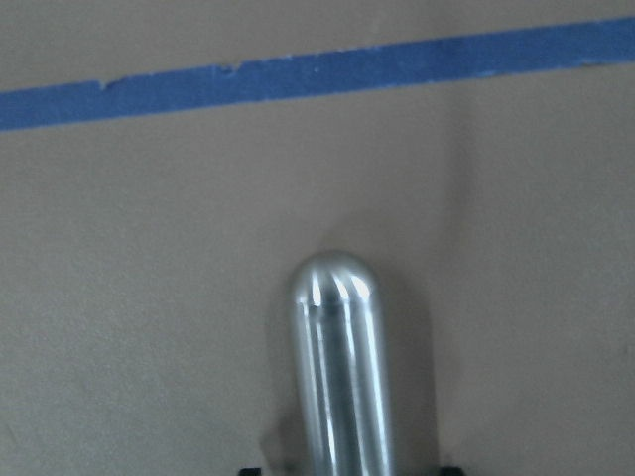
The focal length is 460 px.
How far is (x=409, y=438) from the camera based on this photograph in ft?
0.480

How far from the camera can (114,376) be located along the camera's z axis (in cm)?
14.6

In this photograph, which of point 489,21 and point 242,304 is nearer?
point 489,21

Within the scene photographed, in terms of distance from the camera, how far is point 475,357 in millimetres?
136

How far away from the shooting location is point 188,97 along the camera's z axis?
0.118 metres

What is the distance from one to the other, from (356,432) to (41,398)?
10.5cm

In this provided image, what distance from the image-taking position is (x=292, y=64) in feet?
0.372

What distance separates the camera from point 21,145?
12.4 centimetres

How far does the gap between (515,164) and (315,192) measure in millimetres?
52

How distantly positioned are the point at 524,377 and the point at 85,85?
14.6 cm

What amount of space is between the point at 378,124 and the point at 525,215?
0.150 ft

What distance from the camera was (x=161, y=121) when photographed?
120 mm

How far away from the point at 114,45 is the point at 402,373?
0.391 ft

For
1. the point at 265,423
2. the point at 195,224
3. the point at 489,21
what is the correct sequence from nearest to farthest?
the point at 489,21
the point at 195,224
the point at 265,423

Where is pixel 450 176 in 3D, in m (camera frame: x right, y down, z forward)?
(0.034, -0.017, 0.120)

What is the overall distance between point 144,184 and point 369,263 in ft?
0.214

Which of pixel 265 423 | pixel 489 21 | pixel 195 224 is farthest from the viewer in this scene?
pixel 265 423

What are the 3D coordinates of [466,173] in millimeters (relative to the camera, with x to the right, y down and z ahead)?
(38, -17, 119)

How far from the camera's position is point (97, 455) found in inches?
6.19

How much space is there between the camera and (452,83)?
0.369 feet

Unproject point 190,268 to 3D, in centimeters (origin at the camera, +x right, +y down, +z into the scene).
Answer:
(-3.6, 0.8, 13.3)

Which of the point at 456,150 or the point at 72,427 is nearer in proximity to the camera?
the point at 456,150

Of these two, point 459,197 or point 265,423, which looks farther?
point 265,423
